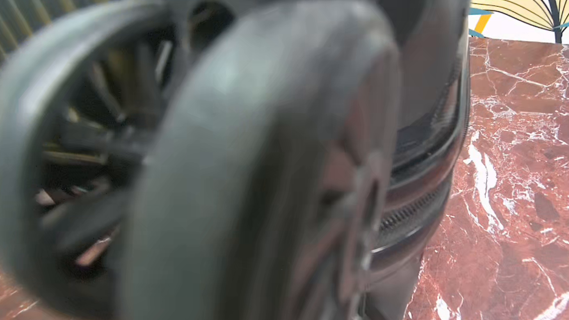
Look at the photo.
What's the depth of the small black spoked wheel at (x=289, y=276) in this frame? A rough figure will do. Spell it out.
Four centimetres.

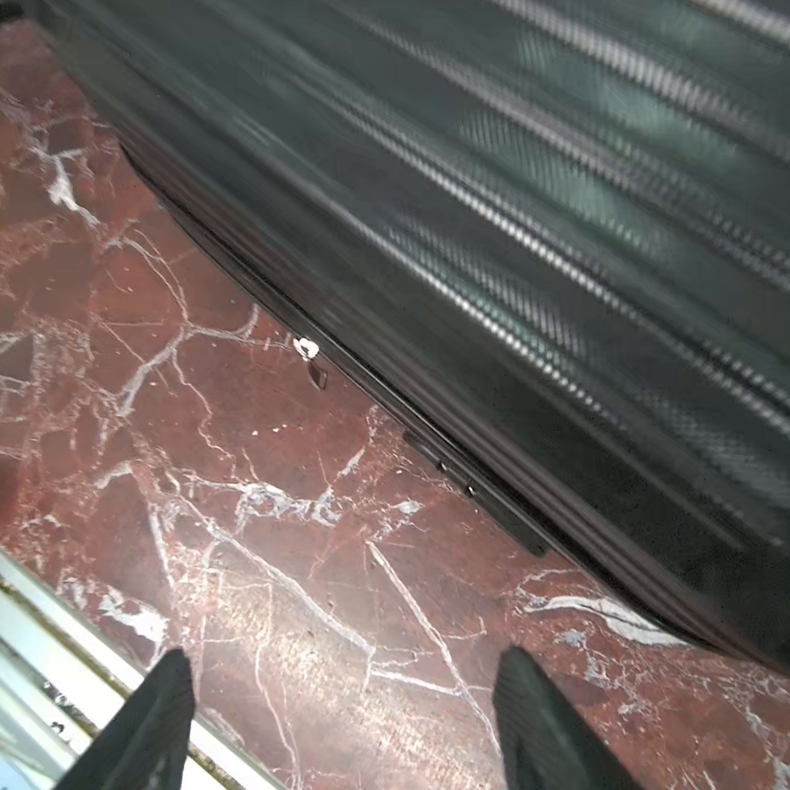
What's the depth of the suitcase at (x=647, y=218) in this frame? A rough figure will do. Spell it out.
Nine centimetres.

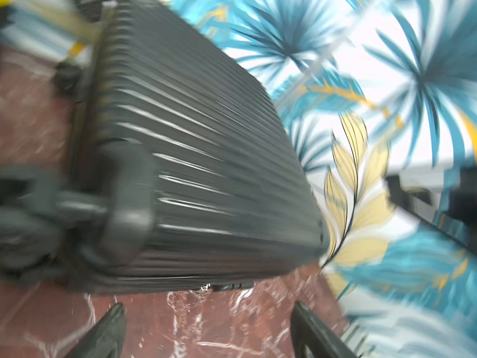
What's the depth of the wheel at (x=3, y=231) in this frame? A rough figure will do. Spell it out.
Twelve centimetres.

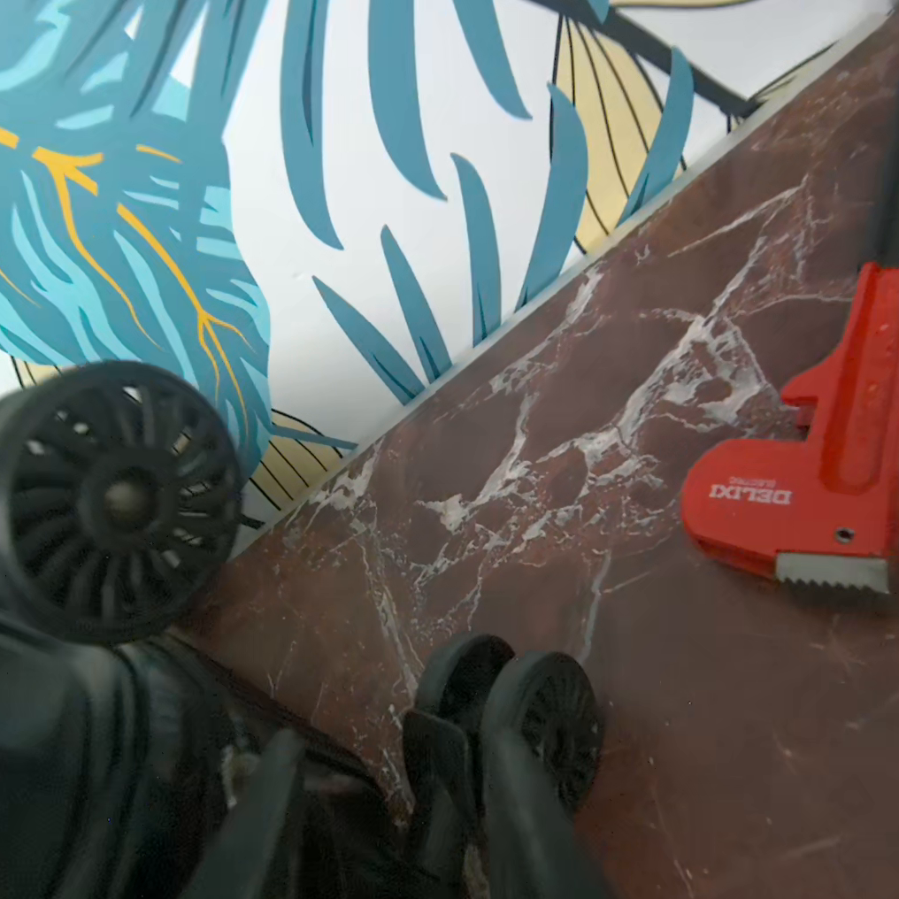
What's the depth of the red pipe wrench at (x=790, y=510) in this frame? A rough figure will do. Spell it out.
Eighteen centimetres.

